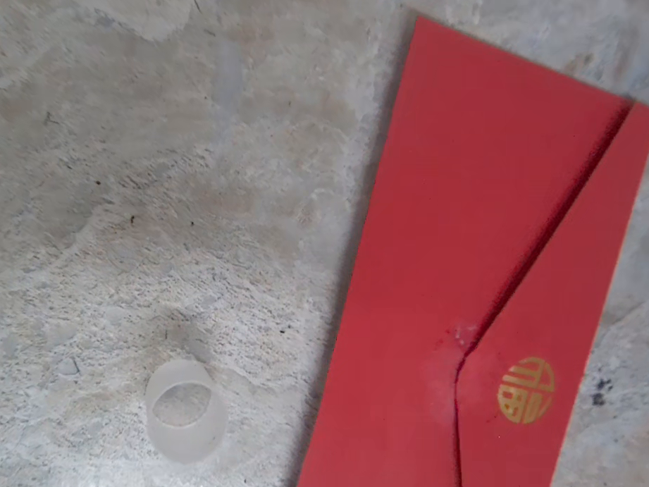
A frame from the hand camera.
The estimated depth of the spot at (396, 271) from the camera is 19.1 cm.
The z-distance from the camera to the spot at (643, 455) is 24.4 cm.
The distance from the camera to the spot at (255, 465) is 17.5 cm.
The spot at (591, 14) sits 21.9 cm from the camera.
